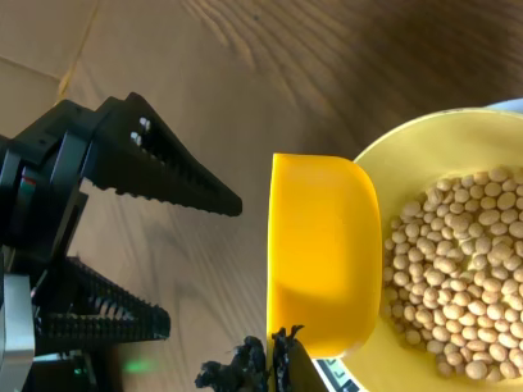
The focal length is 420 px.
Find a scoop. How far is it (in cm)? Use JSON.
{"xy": [324, 250], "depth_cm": 11.3}
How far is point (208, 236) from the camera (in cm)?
40.0
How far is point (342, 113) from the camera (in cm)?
30.3
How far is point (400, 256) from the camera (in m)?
0.197
